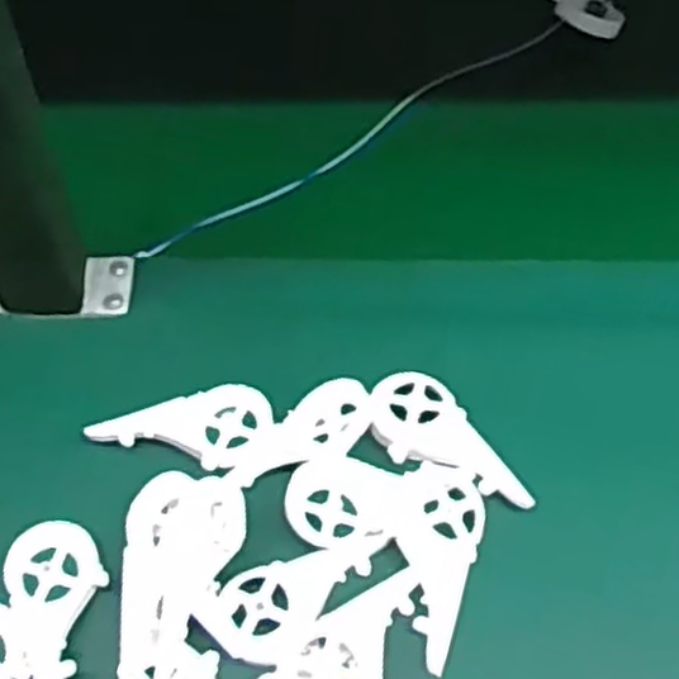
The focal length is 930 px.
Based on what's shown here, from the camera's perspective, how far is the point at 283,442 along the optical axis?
0.479 metres

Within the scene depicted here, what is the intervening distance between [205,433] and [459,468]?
131 mm

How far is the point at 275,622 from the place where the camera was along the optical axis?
0.423 meters

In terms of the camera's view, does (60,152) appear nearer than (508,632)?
No

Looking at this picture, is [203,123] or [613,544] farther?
[203,123]

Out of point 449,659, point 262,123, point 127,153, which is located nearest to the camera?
point 449,659

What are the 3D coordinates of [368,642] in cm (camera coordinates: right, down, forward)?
(1.3, 13.8, 42.0)

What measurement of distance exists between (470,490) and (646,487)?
0.099 metres

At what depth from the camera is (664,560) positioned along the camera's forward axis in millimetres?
481

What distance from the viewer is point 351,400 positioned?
1.592 ft

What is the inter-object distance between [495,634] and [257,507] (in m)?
0.128

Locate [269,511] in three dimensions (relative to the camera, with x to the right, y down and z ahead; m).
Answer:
(-0.035, 0.085, 0.455)

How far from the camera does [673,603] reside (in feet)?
1.544

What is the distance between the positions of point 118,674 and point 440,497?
0.568 feet

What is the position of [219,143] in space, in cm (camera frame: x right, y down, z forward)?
(-7.8, -12.5, 60.1)

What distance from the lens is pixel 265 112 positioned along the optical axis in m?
0.626

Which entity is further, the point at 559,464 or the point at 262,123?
the point at 262,123

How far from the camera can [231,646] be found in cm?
41.2

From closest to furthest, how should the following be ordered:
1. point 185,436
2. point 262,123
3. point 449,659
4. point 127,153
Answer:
1. point 449,659
2. point 185,436
3. point 127,153
4. point 262,123

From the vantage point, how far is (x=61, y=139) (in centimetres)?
49.9

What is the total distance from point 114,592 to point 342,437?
0.444ft

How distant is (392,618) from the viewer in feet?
1.415

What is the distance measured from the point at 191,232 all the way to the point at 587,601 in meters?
0.308
